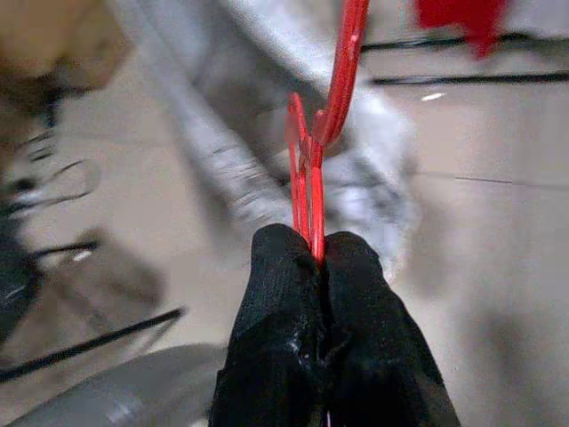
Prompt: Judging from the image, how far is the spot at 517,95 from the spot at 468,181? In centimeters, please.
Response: about 26.3 centimeters

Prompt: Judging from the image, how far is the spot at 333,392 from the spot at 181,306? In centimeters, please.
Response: about 86.8 centimeters

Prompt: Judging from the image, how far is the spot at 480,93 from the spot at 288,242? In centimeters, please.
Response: about 98.4 centimeters

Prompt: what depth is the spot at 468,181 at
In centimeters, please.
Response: about 80.1 centimeters

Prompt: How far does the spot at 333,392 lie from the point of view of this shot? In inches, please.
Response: about 2.4 inches

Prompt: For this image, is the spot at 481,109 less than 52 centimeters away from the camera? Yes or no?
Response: no

